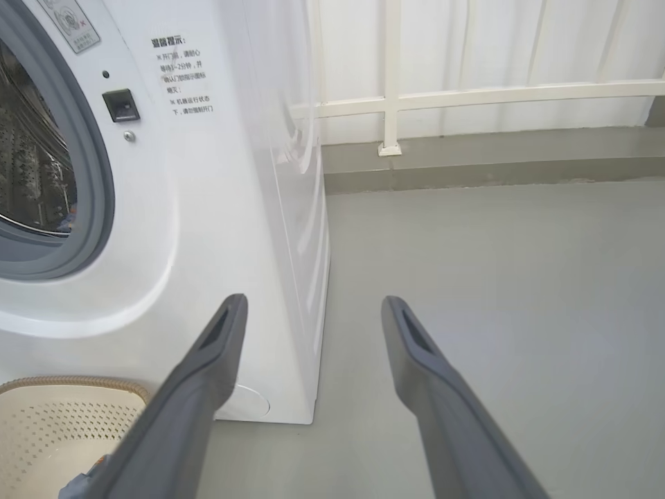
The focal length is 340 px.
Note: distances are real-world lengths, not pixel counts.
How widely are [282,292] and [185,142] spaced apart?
15.7 centimetres

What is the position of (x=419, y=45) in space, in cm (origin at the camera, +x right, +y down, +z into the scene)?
(23.1, -53.7, 89.5)

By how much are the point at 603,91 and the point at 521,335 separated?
78.0 cm

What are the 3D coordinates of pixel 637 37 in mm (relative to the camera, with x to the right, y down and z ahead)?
(778, -541, 863)

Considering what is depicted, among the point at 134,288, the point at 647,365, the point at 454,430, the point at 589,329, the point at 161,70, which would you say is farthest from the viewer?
the point at 589,329

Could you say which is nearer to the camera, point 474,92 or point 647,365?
point 647,365

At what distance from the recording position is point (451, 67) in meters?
0.93

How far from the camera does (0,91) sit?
524 mm

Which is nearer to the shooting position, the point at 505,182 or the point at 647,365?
the point at 647,365

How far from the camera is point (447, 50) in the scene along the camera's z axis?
2.956ft

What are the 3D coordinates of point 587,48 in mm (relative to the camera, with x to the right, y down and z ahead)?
(659, -520, 886)

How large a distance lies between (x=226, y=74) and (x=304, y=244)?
25.0cm

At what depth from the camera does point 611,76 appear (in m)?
0.93

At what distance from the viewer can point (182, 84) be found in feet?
0.68

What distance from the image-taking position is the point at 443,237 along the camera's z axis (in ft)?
2.71

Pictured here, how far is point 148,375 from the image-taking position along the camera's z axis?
1.402 ft

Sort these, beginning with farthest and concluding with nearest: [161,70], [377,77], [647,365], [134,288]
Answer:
[377,77] → [647,365] → [134,288] → [161,70]

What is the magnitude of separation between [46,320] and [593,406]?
0.75m

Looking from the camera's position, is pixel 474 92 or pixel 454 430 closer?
pixel 454 430

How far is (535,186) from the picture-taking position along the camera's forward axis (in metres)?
0.97

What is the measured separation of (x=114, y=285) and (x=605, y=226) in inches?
38.54

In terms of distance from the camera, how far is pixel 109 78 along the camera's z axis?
22.4cm

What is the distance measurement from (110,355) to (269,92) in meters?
0.37
